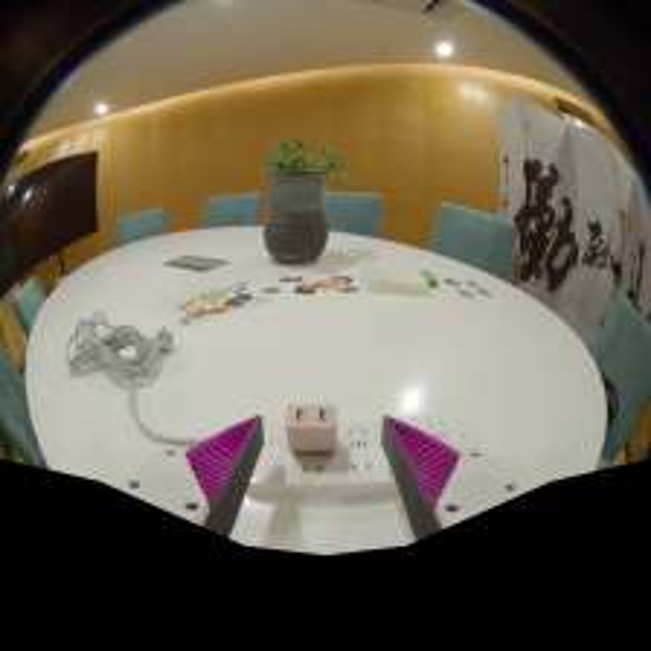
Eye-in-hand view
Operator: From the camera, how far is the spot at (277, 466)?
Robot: Approximately 0.191 metres
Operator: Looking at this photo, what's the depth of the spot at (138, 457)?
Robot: Approximately 0.192 metres
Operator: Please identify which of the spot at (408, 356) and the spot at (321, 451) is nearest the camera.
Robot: The spot at (321, 451)
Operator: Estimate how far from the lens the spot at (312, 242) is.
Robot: Approximately 0.712 metres
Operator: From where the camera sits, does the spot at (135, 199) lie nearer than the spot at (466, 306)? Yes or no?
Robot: No
